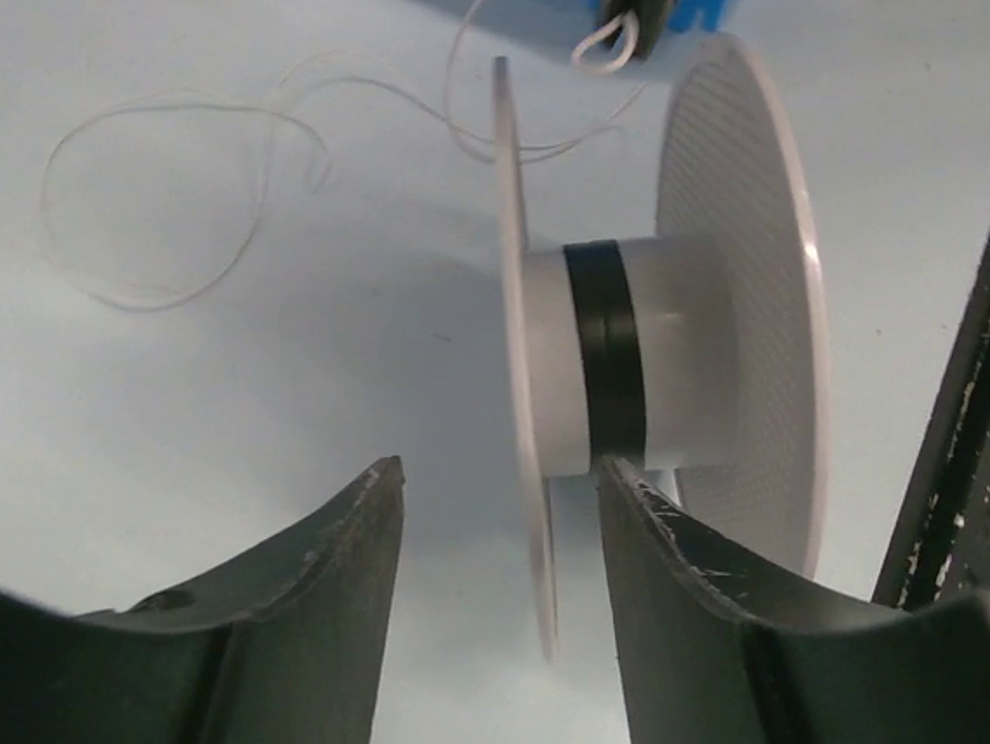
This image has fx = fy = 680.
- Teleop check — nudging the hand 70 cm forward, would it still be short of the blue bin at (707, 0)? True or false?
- False.
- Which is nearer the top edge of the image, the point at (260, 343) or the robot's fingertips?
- The point at (260, 343).
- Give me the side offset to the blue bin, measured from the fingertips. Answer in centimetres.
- Right by 10.6 cm.
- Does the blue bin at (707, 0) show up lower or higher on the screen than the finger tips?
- Higher.
